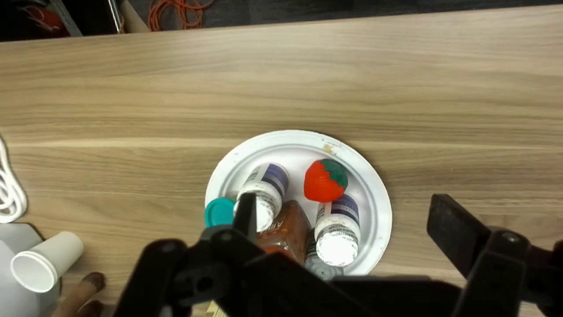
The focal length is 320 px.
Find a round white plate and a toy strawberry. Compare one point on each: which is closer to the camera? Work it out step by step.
Round white plate: pixel (292, 148), depth ≈ 37.6 cm
Toy strawberry: pixel (325, 185), depth ≈ 33.9 cm
Comparison: 33.9 < 37.6
Closer to the camera: toy strawberry
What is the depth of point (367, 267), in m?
0.40
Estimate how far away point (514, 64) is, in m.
0.31
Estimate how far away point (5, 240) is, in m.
0.44
